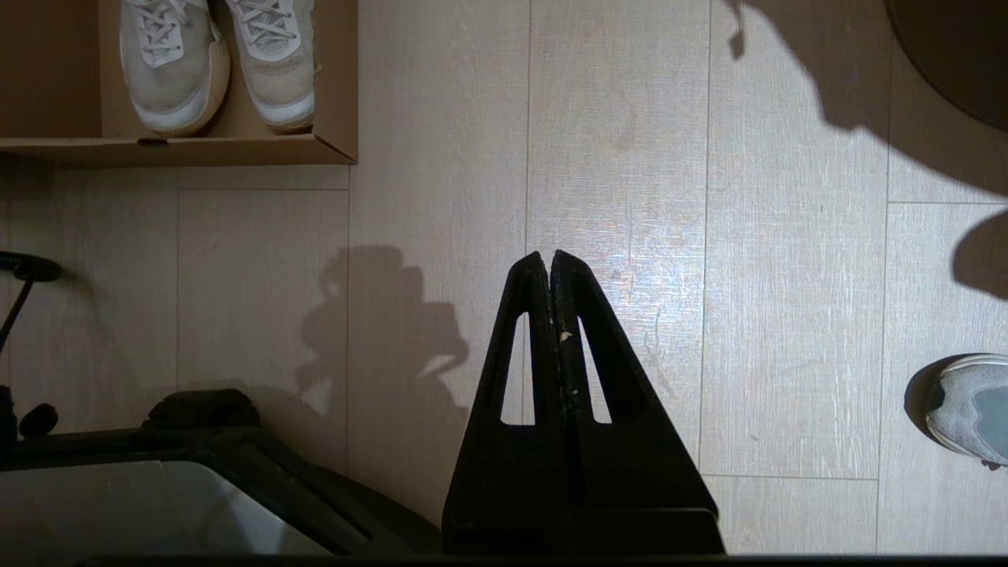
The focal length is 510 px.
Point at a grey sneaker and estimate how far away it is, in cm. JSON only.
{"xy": [967, 416], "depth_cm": 51.4}
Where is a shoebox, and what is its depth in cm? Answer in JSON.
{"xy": [68, 116], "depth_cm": 55.4}
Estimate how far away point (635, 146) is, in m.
0.57
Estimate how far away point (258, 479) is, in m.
0.36
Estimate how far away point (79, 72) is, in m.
0.57
